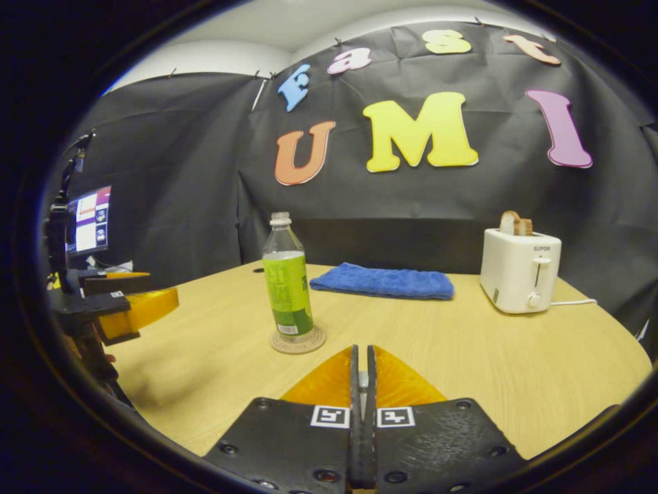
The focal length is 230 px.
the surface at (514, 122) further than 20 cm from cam yes
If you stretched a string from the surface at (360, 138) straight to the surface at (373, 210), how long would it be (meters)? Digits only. 0.31
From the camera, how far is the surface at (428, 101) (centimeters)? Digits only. 50
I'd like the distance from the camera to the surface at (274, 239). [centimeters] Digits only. 29
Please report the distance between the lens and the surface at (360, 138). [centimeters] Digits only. 67
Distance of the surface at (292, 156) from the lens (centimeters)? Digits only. 86
